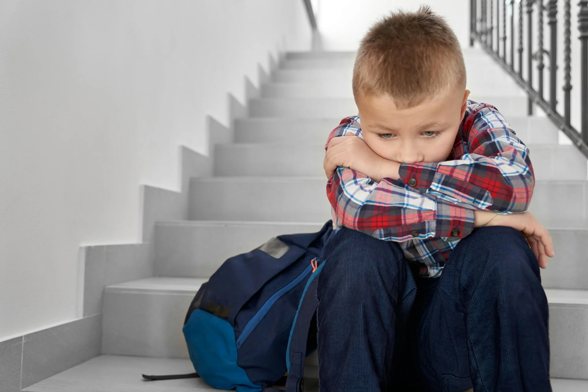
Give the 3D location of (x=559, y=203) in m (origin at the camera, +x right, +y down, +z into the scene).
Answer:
(0.78, 0.02, 1.52)

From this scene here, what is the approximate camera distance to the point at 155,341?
1.21 metres

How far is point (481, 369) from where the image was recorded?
69 centimetres

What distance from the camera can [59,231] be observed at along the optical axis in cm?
109

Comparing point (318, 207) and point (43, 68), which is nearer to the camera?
point (43, 68)

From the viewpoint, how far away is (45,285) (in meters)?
1.05

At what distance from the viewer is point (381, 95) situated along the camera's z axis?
2.43ft

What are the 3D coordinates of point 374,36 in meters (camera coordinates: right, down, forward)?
(0.12, -0.24, 0.77)

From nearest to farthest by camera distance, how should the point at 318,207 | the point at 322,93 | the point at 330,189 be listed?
the point at 330,189
the point at 318,207
the point at 322,93

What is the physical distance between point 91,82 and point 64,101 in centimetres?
13

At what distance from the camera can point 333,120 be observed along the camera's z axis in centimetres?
219

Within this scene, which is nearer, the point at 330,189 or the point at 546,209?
the point at 330,189

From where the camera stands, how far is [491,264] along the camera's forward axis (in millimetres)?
688

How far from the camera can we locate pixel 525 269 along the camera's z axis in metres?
0.67

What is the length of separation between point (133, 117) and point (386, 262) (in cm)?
95

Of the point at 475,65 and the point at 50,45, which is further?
the point at 475,65

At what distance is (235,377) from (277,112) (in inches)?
71.0

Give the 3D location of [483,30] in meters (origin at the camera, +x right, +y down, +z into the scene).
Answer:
(1.26, -1.10, 3.40)

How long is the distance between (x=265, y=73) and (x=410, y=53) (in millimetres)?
2430

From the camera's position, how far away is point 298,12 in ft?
14.4

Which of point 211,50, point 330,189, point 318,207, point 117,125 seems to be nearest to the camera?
point 330,189

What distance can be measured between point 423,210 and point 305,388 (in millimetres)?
475

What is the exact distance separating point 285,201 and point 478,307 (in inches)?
40.6
